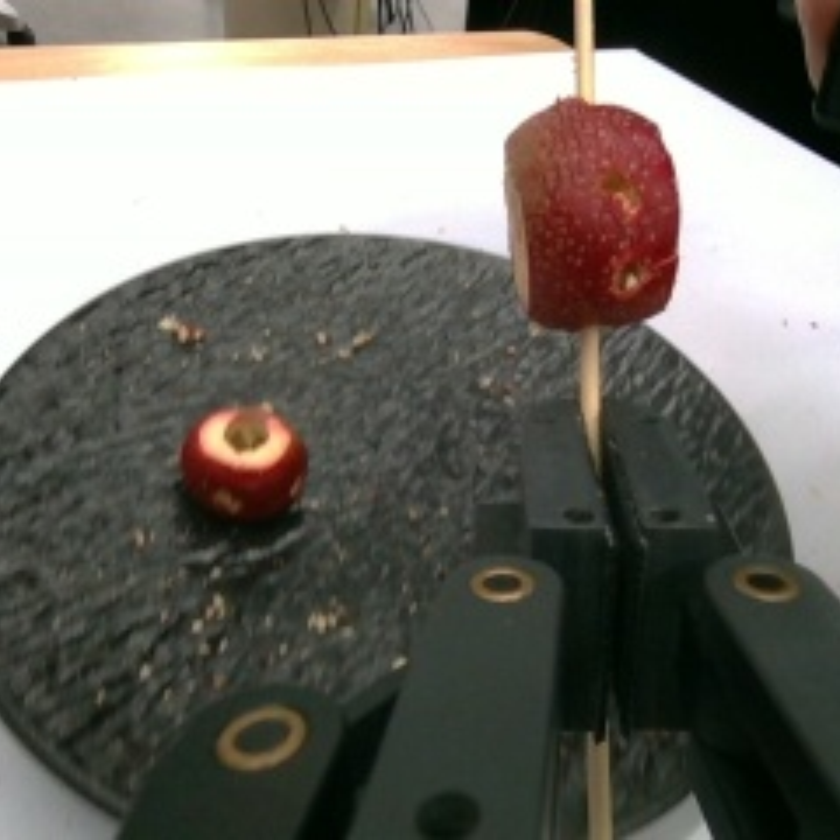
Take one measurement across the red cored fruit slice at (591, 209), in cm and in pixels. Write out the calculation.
Real size: about 2.5 cm
Endpoints: (591, 106), (591, 323)
Apparent size = 323 - 106 = 217 px
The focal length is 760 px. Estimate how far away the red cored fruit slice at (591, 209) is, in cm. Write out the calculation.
Distance = focal length * real size / apparent size = 760 * 2.5 / 217 = 8.8 cm
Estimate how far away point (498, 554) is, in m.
0.084
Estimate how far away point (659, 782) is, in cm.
14.8
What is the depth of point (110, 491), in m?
0.180
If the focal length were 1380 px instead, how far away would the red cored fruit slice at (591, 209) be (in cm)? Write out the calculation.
Distance = focal length * real size / apparent size = 1380 * 2.5 / 217 = 15.9 cm
